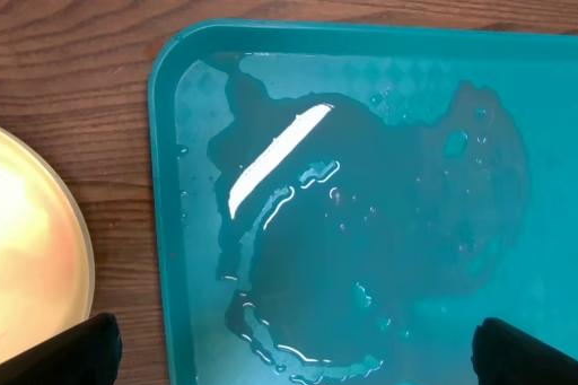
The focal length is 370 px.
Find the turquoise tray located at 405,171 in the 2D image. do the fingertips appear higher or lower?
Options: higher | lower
lower
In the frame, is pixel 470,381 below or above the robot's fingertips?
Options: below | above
below
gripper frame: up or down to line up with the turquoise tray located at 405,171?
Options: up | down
down
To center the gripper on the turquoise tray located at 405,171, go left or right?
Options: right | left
right
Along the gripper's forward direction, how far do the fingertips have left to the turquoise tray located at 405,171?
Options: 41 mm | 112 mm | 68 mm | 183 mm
183 mm
